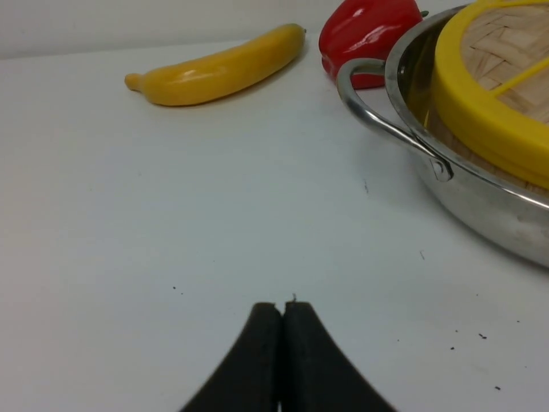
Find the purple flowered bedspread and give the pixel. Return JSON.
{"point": null}
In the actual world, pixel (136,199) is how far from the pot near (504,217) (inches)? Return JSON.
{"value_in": 9.4}
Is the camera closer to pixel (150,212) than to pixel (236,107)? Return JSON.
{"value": true}
